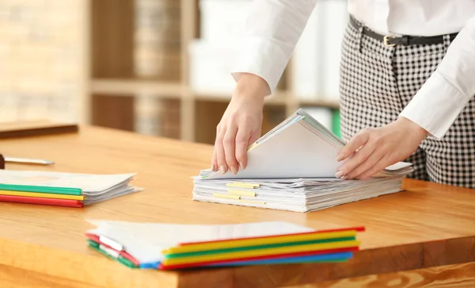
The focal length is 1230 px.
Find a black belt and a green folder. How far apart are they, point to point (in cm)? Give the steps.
Black belt: at (402, 38), depth: about 257.2 cm
Green folder: at (117, 259), depth: about 172.0 cm
Difference across the image: about 63.7 cm
Depth difference = 257.2 - 172.0 = 85.2 cm
Distance = sqrt(difference across the image^2 + depth difference^2) = sqrt(63.7^2 + 85.2^2) = 106.4 cm
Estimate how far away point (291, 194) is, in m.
2.10
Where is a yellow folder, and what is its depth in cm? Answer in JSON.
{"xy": [260, 253], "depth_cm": 168.3}
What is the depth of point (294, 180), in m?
2.13
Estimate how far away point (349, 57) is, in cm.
277.7
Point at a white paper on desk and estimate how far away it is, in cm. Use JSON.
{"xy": [178, 234], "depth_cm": 177.9}
